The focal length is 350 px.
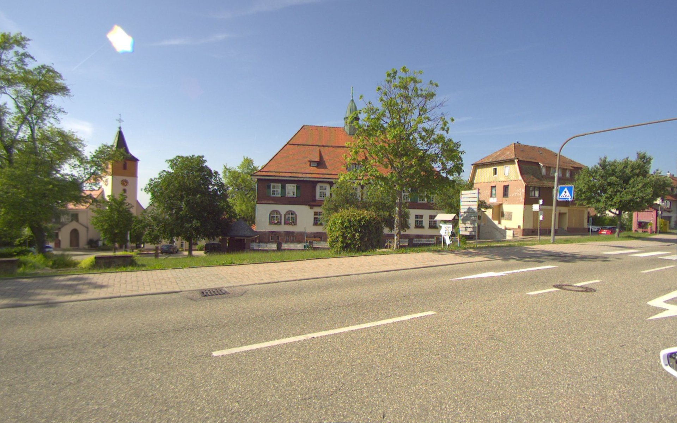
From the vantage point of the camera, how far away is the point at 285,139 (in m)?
52.2

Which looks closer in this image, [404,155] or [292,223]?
[404,155]

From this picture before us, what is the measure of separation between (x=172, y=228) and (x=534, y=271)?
35.5 metres

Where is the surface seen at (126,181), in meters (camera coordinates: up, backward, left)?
(6.83, -75.38, 46.56)

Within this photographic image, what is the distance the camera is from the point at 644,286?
744 centimetres

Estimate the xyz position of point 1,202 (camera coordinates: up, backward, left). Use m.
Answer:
(0.74, -23.00, 22.48)

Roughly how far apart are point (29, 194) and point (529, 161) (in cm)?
5693

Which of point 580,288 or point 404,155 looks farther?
point 404,155

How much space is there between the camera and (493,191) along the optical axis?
54792mm

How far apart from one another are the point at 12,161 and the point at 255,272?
27.5 metres

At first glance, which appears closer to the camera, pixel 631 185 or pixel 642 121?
pixel 642 121

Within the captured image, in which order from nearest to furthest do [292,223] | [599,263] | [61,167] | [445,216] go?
[599,263] < [445,216] < [61,167] < [292,223]

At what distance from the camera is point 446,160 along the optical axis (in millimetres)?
13016

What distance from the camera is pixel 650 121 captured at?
16929 mm

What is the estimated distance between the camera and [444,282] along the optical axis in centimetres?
767

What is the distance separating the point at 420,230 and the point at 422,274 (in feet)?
140

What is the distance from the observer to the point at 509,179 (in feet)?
171

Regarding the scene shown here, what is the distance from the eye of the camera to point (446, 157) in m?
12.7

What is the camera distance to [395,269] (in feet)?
30.8

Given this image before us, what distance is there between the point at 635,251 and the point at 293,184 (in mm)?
38844

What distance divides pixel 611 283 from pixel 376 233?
31.4 feet

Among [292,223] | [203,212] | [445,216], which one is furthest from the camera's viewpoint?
[292,223]

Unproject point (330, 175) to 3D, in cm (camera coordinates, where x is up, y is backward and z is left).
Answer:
(510, -4802, 141)
